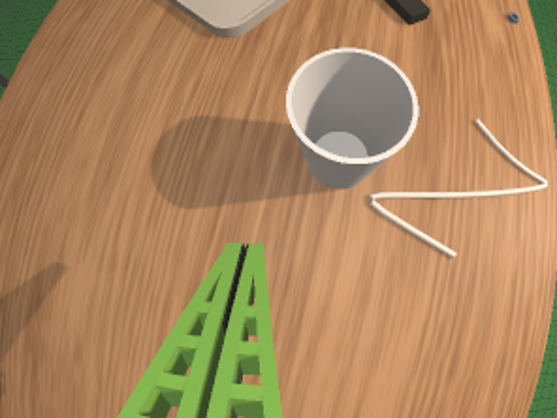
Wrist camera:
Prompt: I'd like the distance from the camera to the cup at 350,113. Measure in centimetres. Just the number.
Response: 22.2

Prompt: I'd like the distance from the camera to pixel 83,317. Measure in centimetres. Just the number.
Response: 24.4

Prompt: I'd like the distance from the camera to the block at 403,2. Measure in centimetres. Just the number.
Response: 25.7

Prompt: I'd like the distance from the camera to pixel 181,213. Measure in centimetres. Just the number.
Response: 25.2

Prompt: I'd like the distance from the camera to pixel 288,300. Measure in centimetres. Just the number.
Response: 23.2

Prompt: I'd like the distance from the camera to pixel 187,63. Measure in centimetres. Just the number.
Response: 28.0

